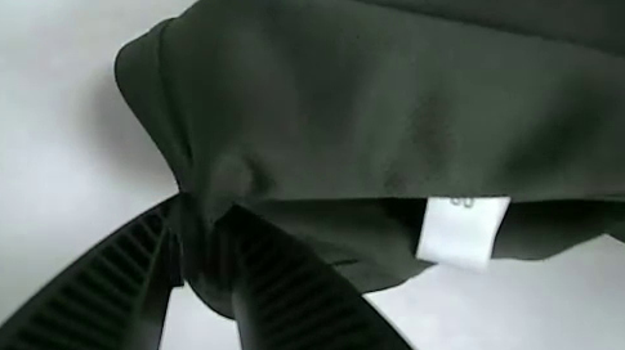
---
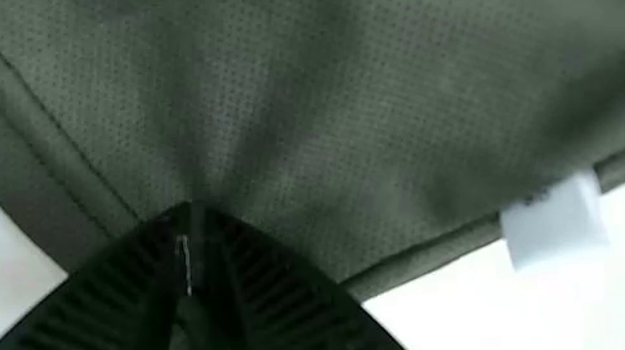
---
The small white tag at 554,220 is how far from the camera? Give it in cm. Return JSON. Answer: {"result_cm": 11.7}
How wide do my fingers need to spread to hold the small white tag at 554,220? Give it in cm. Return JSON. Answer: {"result_cm": 1.3}
